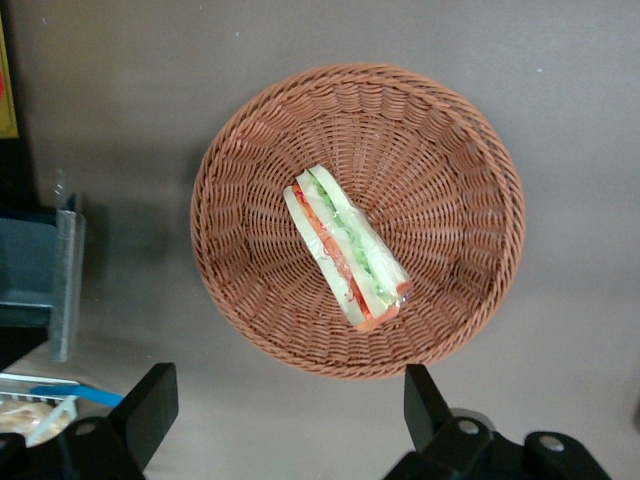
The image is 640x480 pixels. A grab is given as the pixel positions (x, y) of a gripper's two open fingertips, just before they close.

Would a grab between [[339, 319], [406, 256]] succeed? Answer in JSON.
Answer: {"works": true}

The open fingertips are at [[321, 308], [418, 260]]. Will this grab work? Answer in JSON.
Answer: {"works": true}

